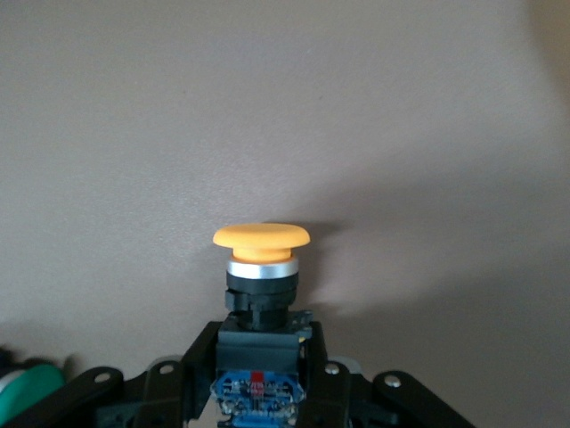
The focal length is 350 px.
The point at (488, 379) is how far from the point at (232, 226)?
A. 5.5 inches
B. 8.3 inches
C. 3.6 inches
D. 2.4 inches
A. 5.5 inches
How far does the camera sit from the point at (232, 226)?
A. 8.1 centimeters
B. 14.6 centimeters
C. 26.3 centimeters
B. 14.6 centimeters
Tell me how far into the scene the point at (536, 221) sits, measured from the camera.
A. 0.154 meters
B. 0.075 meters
A. 0.154 meters
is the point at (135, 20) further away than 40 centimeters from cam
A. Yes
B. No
B. No
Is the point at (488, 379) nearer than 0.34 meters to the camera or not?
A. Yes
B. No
A. Yes
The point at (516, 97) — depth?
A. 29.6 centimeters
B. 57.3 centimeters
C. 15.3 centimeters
C. 15.3 centimeters
